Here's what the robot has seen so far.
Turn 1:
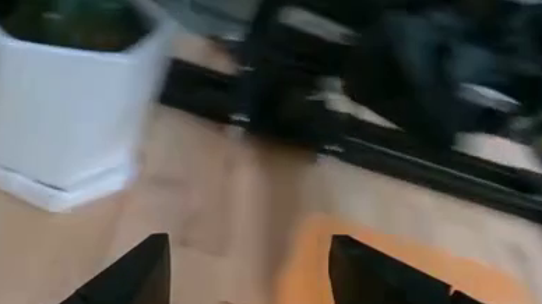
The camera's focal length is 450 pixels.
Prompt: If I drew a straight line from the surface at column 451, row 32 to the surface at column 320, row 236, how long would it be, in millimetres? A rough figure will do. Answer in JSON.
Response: {"result_mm": 210}

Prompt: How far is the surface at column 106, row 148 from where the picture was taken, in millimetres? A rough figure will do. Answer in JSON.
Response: {"result_mm": 326}

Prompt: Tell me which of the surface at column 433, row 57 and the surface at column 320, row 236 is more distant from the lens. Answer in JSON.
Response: {"result": "surface at column 320, row 236"}

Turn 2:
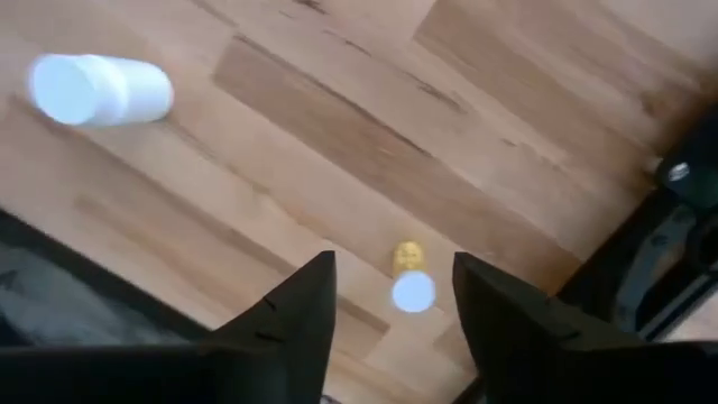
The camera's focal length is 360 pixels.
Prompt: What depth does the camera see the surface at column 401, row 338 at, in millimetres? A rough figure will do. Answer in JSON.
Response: {"result_mm": 302}

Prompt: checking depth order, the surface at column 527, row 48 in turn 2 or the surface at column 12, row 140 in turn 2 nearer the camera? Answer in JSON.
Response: {"result": "surface at column 527, row 48 in turn 2"}

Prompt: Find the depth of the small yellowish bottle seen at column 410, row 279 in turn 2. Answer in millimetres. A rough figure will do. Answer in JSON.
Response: {"result_mm": 220}

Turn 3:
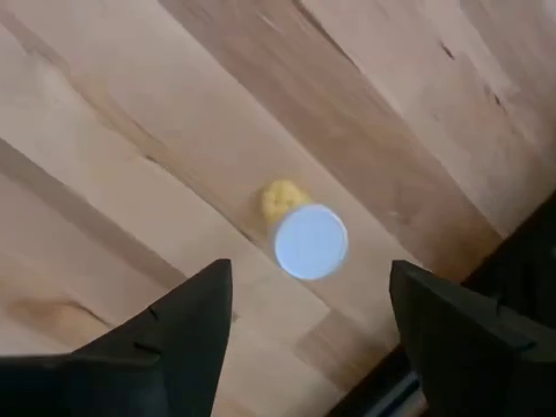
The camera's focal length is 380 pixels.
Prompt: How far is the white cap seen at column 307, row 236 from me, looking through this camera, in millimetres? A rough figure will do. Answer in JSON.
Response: {"result_mm": 131}

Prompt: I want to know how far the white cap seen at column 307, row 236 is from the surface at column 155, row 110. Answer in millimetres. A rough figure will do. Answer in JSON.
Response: {"result_mm": 92}

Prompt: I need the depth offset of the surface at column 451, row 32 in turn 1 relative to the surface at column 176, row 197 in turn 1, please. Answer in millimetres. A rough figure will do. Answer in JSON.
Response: {"result_mm": -96}

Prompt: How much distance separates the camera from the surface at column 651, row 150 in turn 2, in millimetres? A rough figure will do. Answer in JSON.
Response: {"result_mm": 248}

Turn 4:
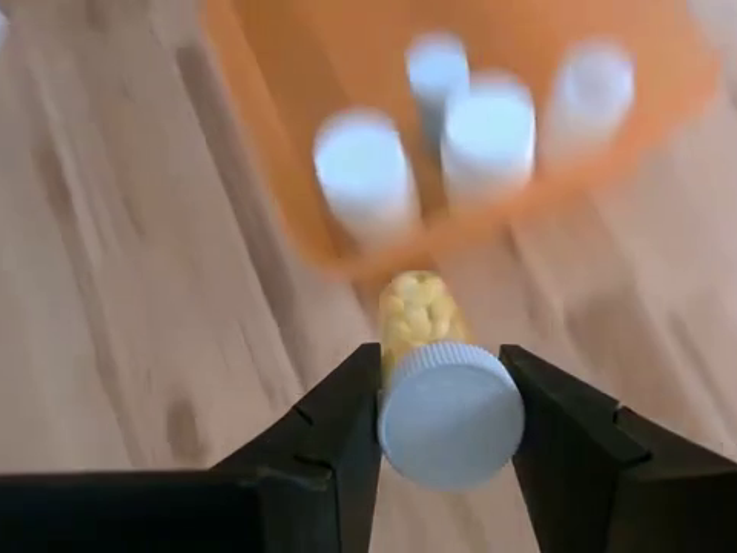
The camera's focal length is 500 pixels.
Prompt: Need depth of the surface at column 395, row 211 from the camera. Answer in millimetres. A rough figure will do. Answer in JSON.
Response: {"result_mm": 206}

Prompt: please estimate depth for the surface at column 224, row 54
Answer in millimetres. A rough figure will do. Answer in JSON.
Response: {"result_mm": 311}

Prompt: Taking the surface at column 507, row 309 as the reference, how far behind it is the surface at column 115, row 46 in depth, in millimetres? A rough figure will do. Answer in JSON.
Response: {"result_mm": 84}

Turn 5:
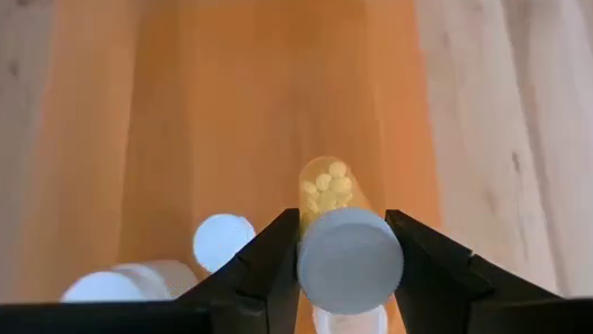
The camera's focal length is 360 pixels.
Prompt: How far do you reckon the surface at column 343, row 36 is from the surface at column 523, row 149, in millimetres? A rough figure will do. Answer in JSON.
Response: {"result_mm": 143}

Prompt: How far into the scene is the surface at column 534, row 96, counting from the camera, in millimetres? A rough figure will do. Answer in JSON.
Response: {"result_mm": 236}

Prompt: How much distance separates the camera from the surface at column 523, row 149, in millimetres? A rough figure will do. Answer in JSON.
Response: {"result_mm": 229}

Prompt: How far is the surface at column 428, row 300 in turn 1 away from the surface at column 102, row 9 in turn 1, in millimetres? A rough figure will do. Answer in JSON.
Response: {"result_mm": 279}

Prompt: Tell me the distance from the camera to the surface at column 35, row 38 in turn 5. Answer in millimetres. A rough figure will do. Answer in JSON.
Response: {"result_mm": 260}

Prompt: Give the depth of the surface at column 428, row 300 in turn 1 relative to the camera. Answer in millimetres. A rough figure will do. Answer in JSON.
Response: {"result_mm": 74}

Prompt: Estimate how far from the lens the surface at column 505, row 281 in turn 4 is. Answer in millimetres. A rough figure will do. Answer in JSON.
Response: {"result_mm": 247}

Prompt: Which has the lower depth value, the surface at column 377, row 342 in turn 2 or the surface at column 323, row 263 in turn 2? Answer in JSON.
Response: {"result": "surface at column 323, row 263 in turn 2"}

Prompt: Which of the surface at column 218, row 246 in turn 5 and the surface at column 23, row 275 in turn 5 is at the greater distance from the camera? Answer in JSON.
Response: {"result": "surface at column 23, row 275 in turn 5"}

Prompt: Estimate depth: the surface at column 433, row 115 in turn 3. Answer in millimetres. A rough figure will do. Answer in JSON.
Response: {"result_mm": 188}

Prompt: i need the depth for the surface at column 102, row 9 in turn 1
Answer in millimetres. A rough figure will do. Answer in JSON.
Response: {"result_mm": 288}

